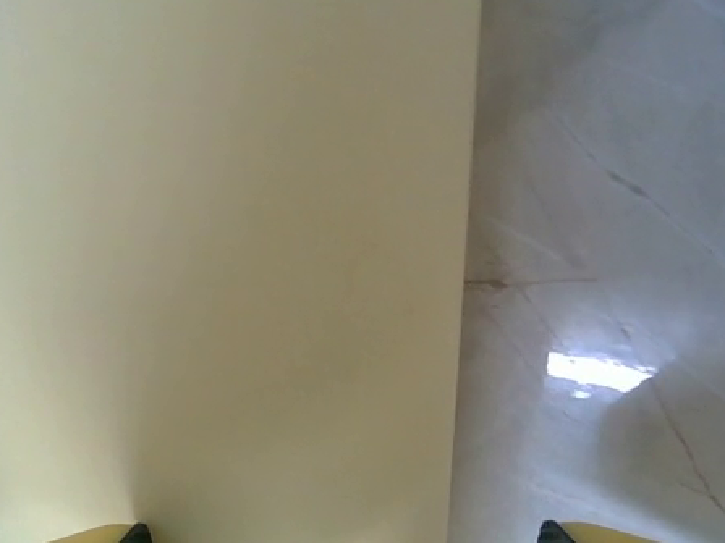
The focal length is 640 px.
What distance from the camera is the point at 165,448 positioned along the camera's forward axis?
0.09 meters

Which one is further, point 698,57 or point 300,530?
point 300,530

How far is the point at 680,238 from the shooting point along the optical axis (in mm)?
80

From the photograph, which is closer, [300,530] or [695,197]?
[695,197]

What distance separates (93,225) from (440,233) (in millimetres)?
48

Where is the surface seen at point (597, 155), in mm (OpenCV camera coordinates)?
(30, -14, 82)

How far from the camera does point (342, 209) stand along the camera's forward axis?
0.09 m

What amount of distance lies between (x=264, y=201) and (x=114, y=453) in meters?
0.04

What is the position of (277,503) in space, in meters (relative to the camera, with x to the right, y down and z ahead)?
(-0.014, 0.038, 0.100)

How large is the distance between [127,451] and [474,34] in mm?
76

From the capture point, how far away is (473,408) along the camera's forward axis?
10.8cm

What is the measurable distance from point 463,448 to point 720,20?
0.07 metres

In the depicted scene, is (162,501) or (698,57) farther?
(162,501)

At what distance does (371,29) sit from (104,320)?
0.05 metres

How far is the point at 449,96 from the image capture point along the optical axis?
0.284 ft

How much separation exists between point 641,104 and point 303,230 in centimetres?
4.4

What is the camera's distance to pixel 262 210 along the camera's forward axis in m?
0.08

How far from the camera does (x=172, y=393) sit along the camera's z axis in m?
0.09

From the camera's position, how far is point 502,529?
0.11 m

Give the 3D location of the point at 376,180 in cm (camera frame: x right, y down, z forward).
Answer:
(0.2, -1.2, 8.8)

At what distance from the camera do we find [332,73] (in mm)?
82
